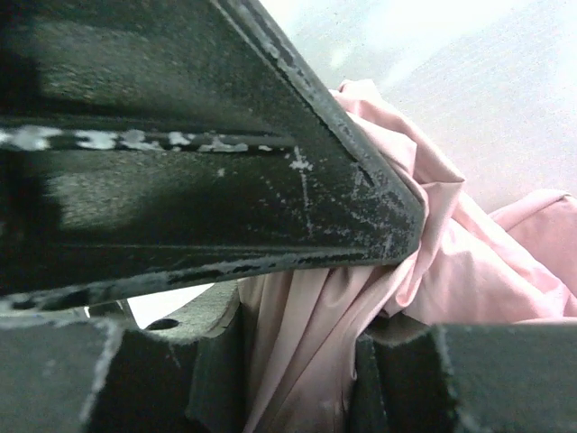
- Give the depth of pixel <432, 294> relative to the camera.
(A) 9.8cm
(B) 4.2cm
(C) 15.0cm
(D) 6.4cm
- (A)
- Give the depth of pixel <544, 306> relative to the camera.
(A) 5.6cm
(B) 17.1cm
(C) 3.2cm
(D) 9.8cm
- (D)
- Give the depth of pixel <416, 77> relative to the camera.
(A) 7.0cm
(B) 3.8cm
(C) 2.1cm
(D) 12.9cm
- (D)
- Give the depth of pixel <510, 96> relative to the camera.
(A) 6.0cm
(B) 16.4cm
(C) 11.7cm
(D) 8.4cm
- (C)
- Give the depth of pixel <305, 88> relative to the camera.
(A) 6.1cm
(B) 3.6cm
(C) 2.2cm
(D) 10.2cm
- (A)
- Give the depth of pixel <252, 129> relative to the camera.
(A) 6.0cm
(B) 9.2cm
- (A)
